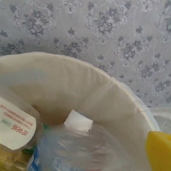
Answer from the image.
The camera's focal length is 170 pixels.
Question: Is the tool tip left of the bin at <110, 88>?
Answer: Yes

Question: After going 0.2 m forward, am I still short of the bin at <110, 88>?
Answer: No

